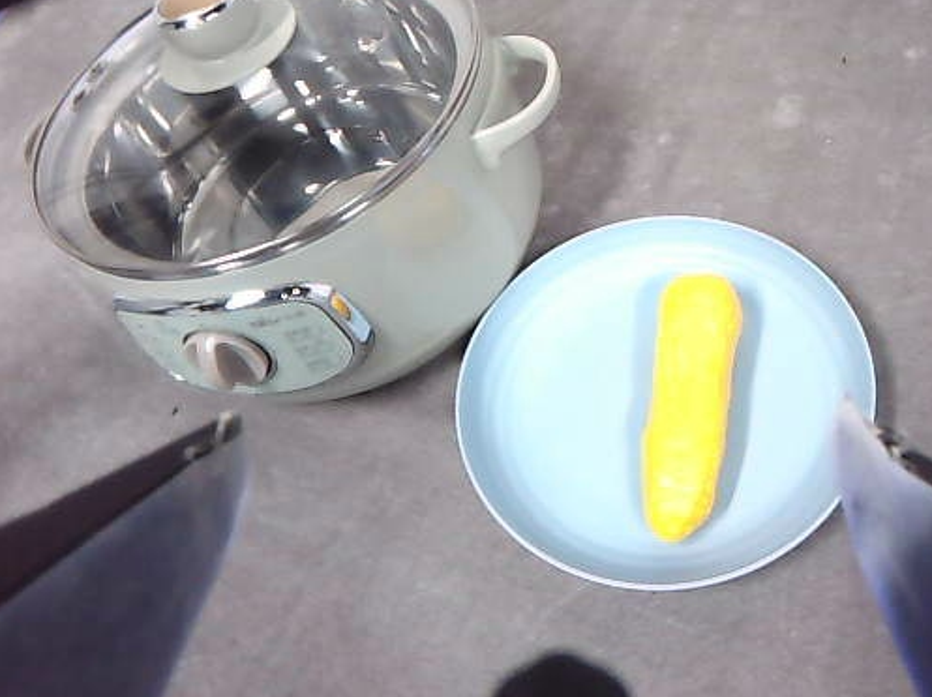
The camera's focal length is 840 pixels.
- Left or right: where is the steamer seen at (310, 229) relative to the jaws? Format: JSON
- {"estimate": "left"}
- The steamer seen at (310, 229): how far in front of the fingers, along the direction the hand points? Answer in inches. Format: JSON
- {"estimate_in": 9.0}
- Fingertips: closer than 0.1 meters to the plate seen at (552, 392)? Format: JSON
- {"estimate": false}
